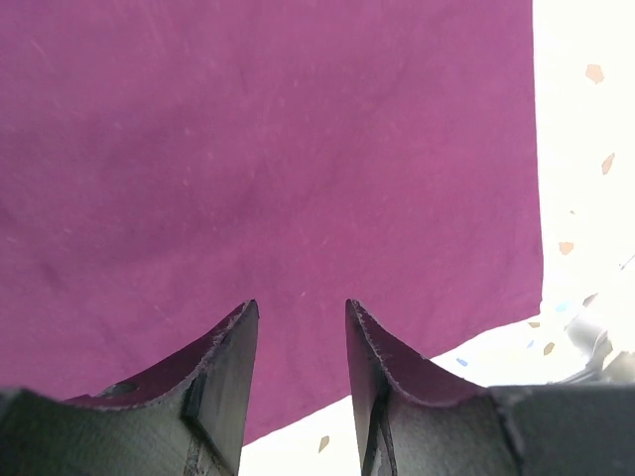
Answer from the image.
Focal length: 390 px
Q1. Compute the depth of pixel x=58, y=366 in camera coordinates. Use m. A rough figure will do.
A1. ~0.21 metres.

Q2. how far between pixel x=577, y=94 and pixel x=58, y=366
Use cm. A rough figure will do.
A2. ~36 centimetres.

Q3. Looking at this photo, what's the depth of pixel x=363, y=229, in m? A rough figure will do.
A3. ~0.24 metres.

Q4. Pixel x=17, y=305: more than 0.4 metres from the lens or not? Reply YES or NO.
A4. NO.

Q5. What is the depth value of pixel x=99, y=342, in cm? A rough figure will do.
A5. ~21 centimetres.

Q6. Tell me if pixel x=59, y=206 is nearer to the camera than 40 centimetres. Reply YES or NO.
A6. YES.

